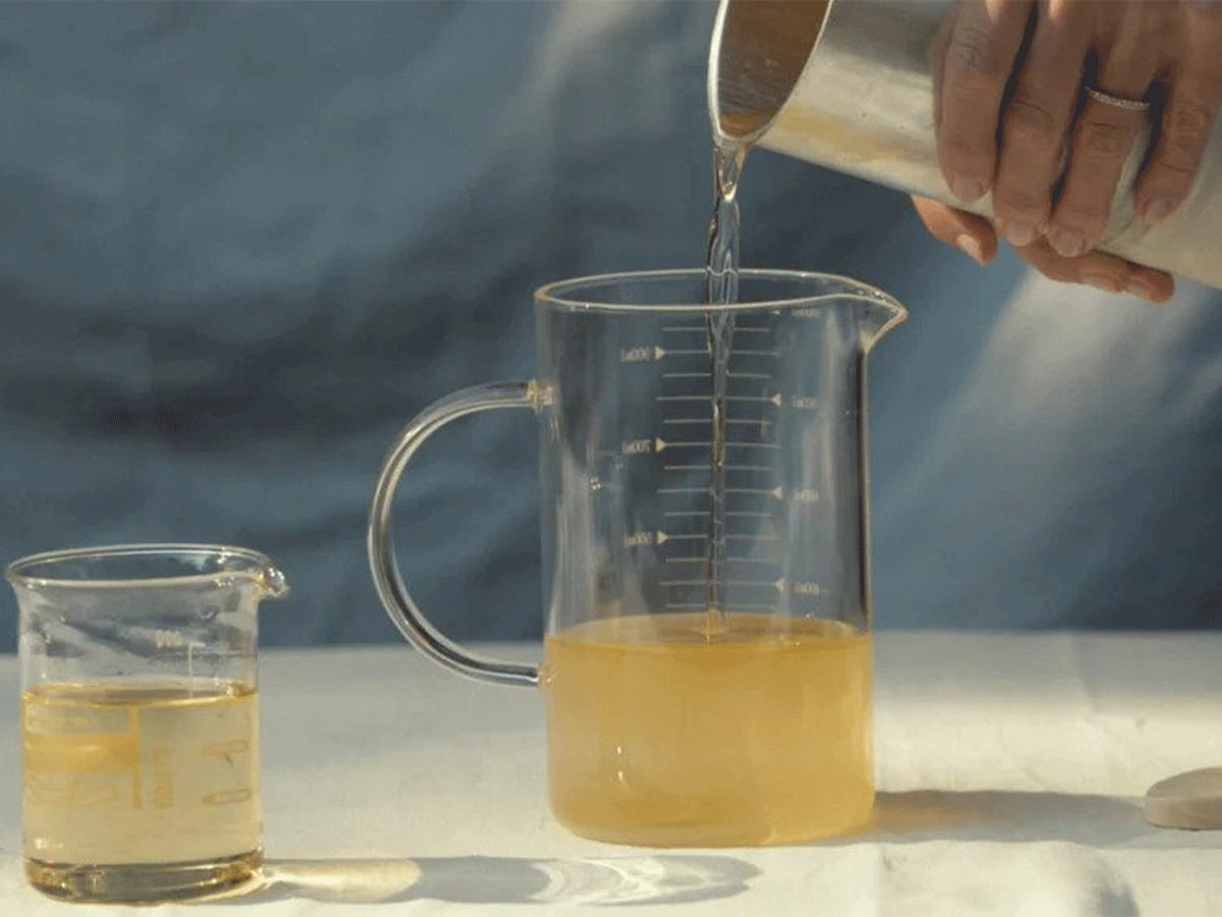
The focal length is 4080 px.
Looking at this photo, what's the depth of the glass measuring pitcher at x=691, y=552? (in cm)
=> 120.7 centimetres.
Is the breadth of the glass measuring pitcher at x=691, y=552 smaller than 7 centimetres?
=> No.
